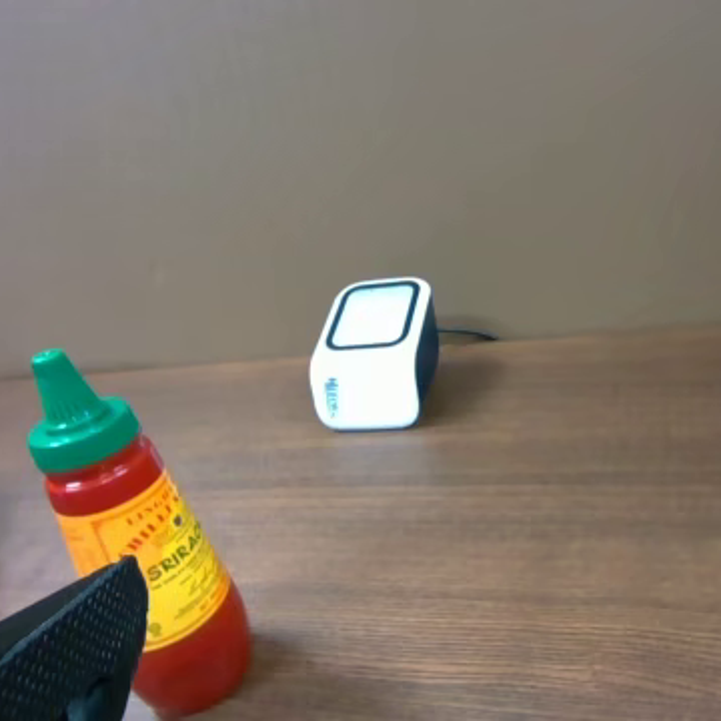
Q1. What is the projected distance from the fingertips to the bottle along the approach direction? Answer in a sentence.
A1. In the pointing direction, the distance still to close between the jaws and the bottle is 141 mm.

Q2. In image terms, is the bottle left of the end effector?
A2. Yes.

